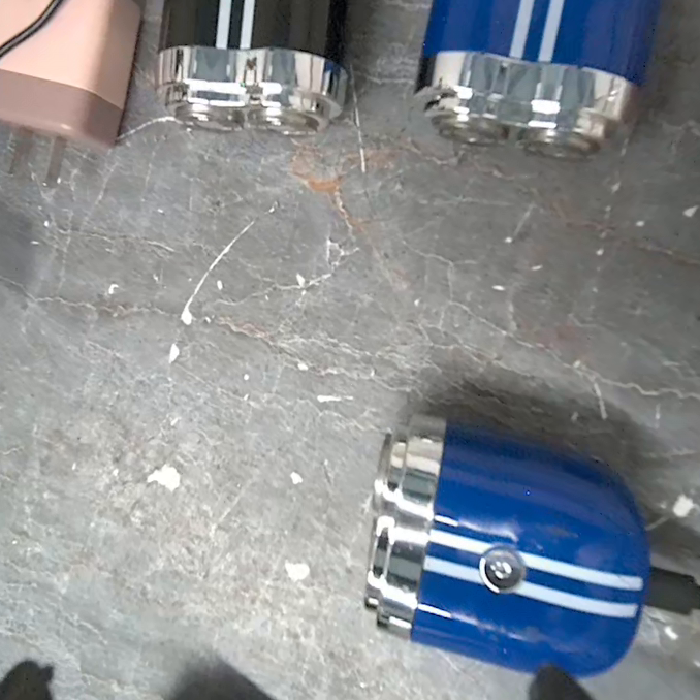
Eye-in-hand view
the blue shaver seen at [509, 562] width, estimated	6.8 cm.
